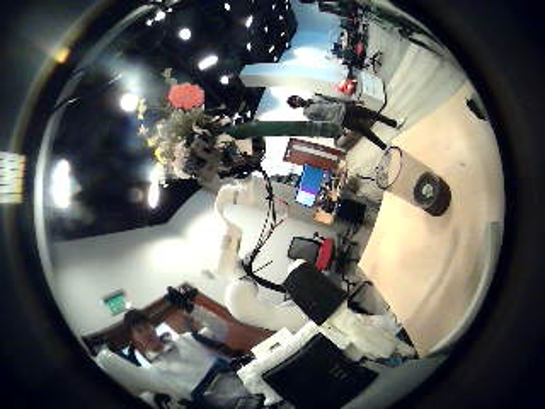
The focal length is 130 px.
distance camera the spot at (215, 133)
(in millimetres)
Its depth is about 260mm.
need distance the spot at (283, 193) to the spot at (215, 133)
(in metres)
Best guess: 2.369m.
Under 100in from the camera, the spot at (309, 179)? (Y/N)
Y
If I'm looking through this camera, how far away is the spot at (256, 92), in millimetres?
Looks like 3874mm.
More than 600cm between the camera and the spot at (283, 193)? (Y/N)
N
